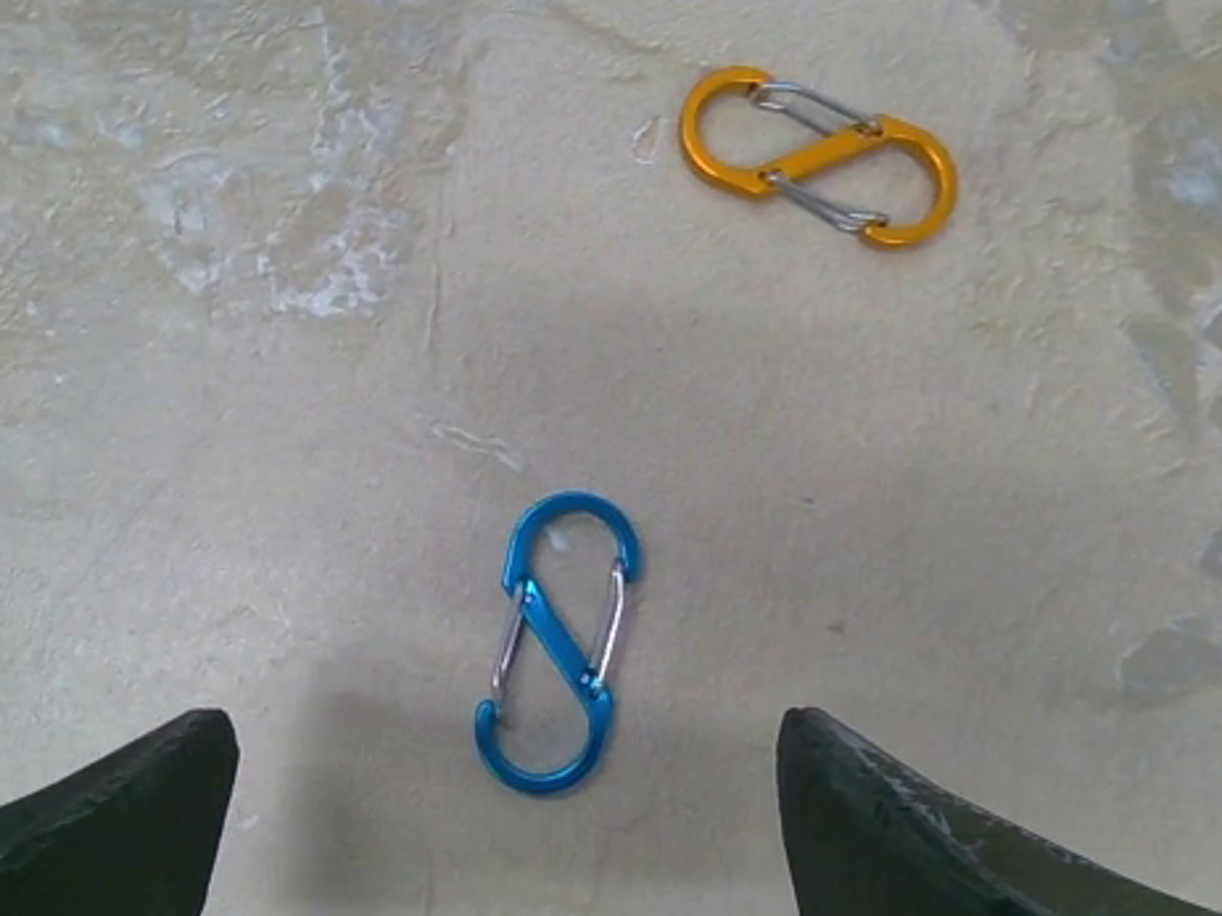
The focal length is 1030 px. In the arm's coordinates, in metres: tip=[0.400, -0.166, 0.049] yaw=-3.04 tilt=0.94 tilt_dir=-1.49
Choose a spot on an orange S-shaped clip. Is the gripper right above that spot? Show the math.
Orange S-shaped clip: at (867, 135)
Where the gripper would land: (505, 723)
Offset right in the image: about 0.065 m
Offset up in the image: about 0.104 m
Image right, in the arm's axes = (cos(yaw), sin(yaw)) = (cos(-3.04), sin(-3.04)) = (-0.995, -0.101)
Image up, in the arm's axes = (-sin(yaw), cos(yaw)) = (0.101, -0.995)
Move = offset right * image right + offset up * image up = 0.065 * (-0.995, -0.101) + 0.104 * (0.101, -0.995) = (-0.054, -0.110) m
Target = tip + move = (0.400, -0.166) + (-0.054, -0.110) = (0.346, -0.276) m
Length of the move = sqrt((-0.054)^2 + (-0.110)^2) = 0.123 m
Lined up (within 0.02 m)? 0.123 >= 0.02, so no
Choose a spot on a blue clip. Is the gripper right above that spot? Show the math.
Blue clip: at (584, 677)
Where the gripper would land: (505, 723)
Offset right in the image: about 0.014 m
Offset up in the image: about 0.008 m
Image right, in the arm's axes = (cos(yaw), sin(yaw)) = (cos(-3.04), sin(-3.04)) = (-0.995, -0.101)
Image up, in the arm's axes = (-sin(yaw), cos(yaw)) = (0.101, -0.995)
Move = offset right * image right + offset up * image up = 0.014 * (-0.995, -0.101) + 0.008 * (0.101, -0.995) = (-0.013, -0.009) m
Target = tip + move = (0.400, -0.166) + (-0.013, -0.009) = (0.387, -0.175) m
Length of the move = sqrt((-0.013)^2 + (-0.009)^2) = 0.016 m
Lined up (within 0.02 m)? 0.016 < 0.02, so yes
